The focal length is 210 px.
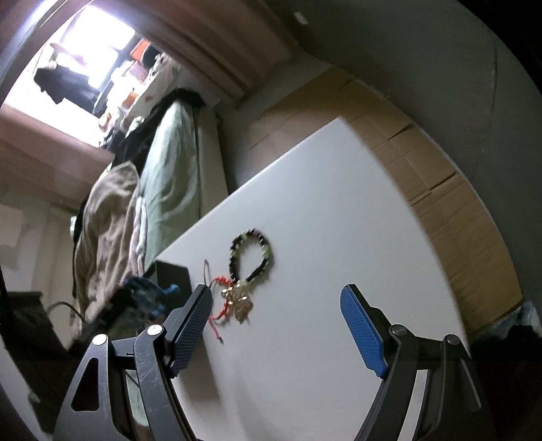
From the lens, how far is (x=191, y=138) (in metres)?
0.834

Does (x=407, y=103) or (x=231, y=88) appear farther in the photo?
(x=231, y=88)

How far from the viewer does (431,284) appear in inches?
4.86

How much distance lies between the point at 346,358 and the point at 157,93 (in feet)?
5.792

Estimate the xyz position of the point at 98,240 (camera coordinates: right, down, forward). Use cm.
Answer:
(-60.0, 2.5, 52.7)

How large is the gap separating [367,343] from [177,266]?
29.0 centimetres

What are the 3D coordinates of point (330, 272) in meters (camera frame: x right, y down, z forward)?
(0.050, 0.035, 0.181)

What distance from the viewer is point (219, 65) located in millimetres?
1009

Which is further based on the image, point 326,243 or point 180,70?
point 180,70

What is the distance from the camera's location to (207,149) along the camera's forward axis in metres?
0.918

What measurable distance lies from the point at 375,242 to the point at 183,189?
633mm

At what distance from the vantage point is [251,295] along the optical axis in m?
0.226

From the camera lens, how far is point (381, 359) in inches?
2.48

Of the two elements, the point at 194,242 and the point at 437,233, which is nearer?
the point at 194,242

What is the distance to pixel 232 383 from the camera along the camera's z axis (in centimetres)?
20.3

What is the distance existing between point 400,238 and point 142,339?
7.22 inches

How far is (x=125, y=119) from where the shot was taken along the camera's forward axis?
1.175 meters
